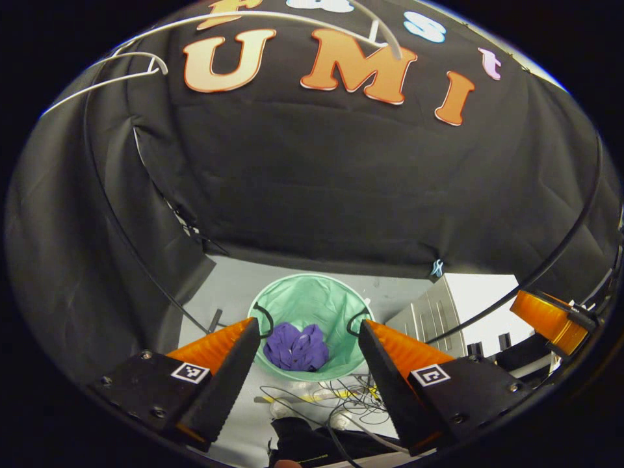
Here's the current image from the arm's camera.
Depth comparison between the spot at pixel (320, 162) and the spot at pixel (377, 380): which is farther? -> Of the pair the spot at pixel (320, 162) and the spot at pixel (377, 380), the one farther out is the spot at pixel (320, 162).
Using depth, how far is the spot at pixel (455, 312) from the spot at pixel (320, 162) (millimeters)? -> The real-world distance between the spot at pixel (455, 312) and the spot at pixel (320, 162) is approximately 751 mm.
I want to know how far the spot at pixel (418, 323) is from the spot at pixel (452, 204). [millimeters] -> The distance from the spot at pixel (418, 323) to the spot at pixel (452, 204) is 624 mm.
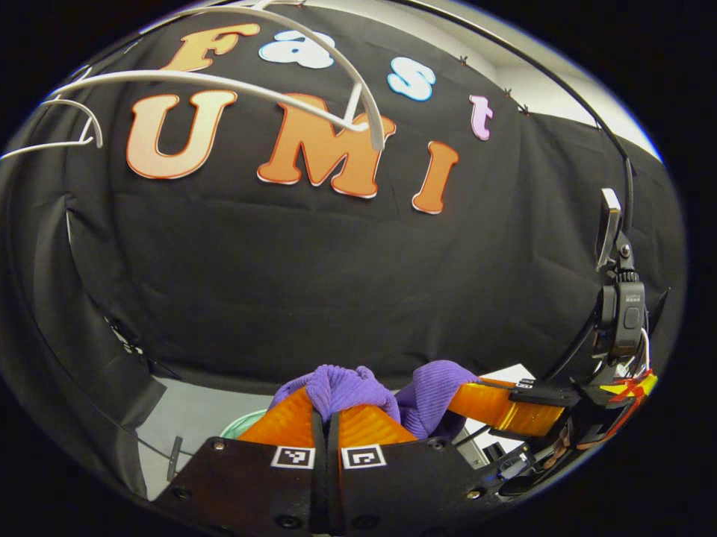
Depth comparison between the spot at pixel (470, 338) and the spot at pixel (376, 218): which is farther? -> Of the pair the spot at pixel (470, 338) and the spot at pixel (376, 218), the one farther out is the spot at pixel (470, 338).
Using depth, how far is the spot at pixel (459, 290) from the spot at pixel (271, 224) (millimeters)? -> The real-world distance between the spot at pixel (459, 290) and the spot at pixel (271, 224) is approximately 769 mm.
I want to know how far the spot at pixel (508, 256) is from the spot at pixel (495, 211). [millimeters] -> The distance from the spot at pixel (508, 256) to the spot at pixel (495, 211) is 255 mm.
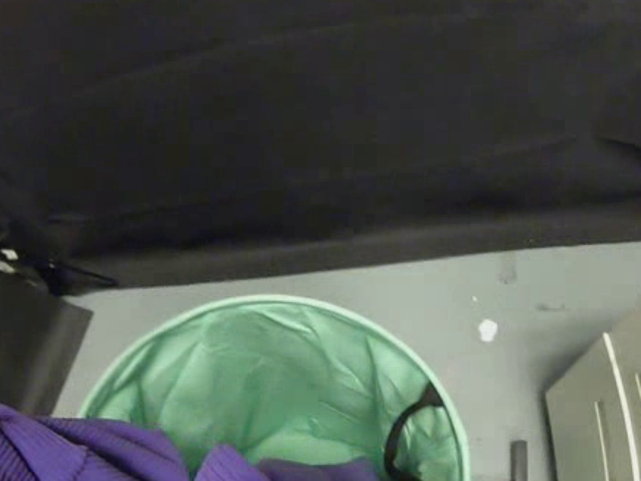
Depth comparison between the spot at pixel (71, 189) and the spot at pixel (453, 244): which is farther? -> Of the pair the spot at pixel (71, 189) and the spot at pixel (453, 244), the one farther out is the spot at pixel (453, 244).
Using depth, how far is the spot at pixel (31, 307) from the spot at pixel (71, 189) (millimeters)? -> The real-world distance between the spot at pixel (31, 307) and the spot at pixel (71, 189) is approximately 470 mm.
I want to know how far the spot at pixel (110, 65) is from the spot at pixel (453, 244). [millimeters] -> The distance from the spot at pixel (110, 65) to the spot at pixel (453, 244) is 805 mm.
